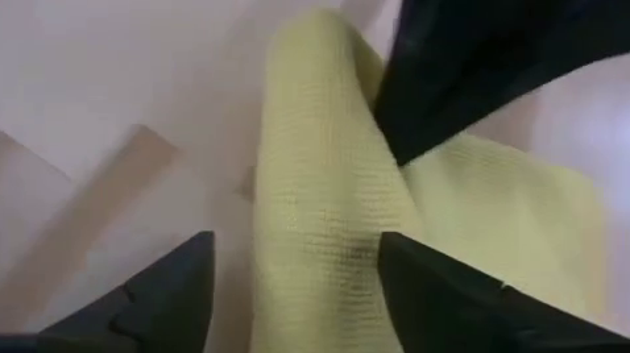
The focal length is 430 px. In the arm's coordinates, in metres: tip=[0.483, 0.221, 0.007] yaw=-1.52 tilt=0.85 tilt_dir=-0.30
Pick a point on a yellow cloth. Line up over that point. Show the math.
Yellow cloth: at (502, 210)
Spot straight below the gripper: (294, 248)
Gap right in the image ~ 0.097 m
Gap up in the image ~ 0.027 m
Image right, in the arm's axes = (cos(yaw), sin(yaw)) = (cos(-1.52), sin(-1.52)) = (0.051, -0.999)
Image up, in the arm's axes = (-sin(yaw), cos(yaw)) = (0.999, 0.051)
Move = gap right * image right + gap up * image up = 0.097 * (0.051, -0.999) + 0.027 * (0.999, 0.051) = (0.032, -0.096) m
Goal = tip + move = (0.483, 0.221) + (0.032, -0.096) = (0.515, 0.125) m
Distance to move = sqrt(0.032**2 + (-0.096)**2) = 0.101 m
Already lined up (within 0.02 m)? 0.101 >= 0.02, so no
